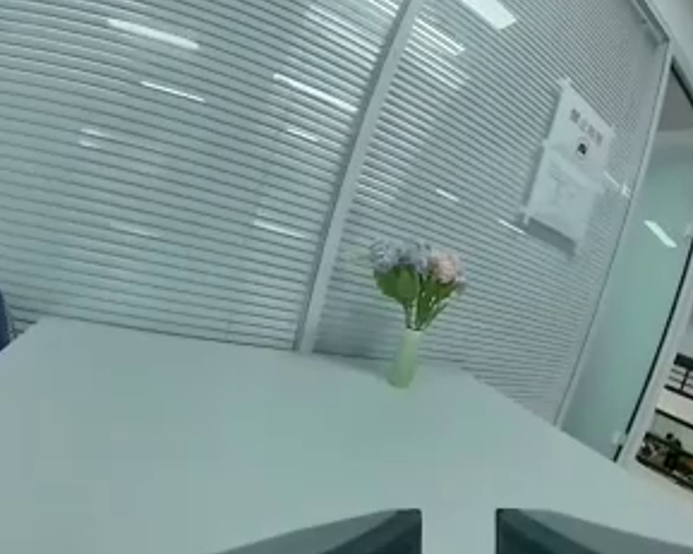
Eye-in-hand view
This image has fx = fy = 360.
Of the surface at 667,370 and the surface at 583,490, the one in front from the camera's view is the surface at 583,490.
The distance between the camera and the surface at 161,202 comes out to 71.4 centimetres.
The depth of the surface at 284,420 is 50.3 centimetres.
